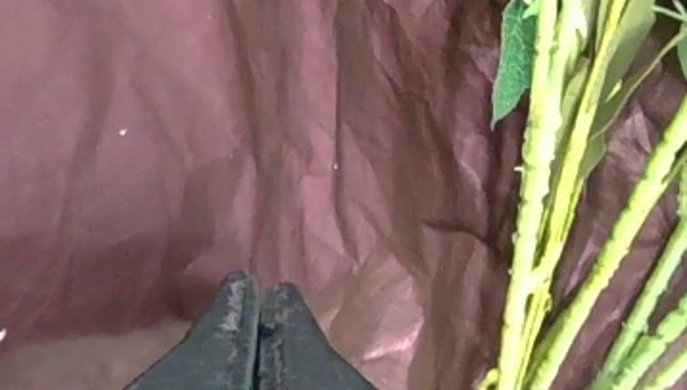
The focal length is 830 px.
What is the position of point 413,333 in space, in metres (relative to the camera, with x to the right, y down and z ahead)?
(0.017, 0.035, 0.215)

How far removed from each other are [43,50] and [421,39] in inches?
4.15

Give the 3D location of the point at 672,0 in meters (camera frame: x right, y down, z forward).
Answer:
(0.086, -0.051, 0.226)

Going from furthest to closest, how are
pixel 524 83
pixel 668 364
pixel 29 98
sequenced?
pixel 668 364, pixel 524 83, pixel 29 98

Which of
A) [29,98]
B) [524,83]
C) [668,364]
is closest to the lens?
[29,98]

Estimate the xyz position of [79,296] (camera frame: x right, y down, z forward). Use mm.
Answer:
(-46, 18, 141)

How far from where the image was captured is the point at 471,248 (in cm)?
23.0

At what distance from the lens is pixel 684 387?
275 mm

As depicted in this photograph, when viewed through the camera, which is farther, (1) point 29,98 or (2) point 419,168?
(2) point 419,168

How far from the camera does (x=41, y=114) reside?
132 millimetres

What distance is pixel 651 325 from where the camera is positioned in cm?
25.7

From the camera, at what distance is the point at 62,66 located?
133 millimetres

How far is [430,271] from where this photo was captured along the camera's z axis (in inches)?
8.58

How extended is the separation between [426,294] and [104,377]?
9.6 cm

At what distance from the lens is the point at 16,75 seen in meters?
0.13

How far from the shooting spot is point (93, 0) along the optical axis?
0.14 meters

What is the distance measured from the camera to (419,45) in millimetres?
210

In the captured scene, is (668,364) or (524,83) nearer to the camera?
(524,83)

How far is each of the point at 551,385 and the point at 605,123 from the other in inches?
3.17

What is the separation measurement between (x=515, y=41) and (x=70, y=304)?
12.5cm

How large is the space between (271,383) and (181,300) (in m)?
0.06

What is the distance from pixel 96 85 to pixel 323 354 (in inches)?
2.56

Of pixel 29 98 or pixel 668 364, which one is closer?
pixel 29 98
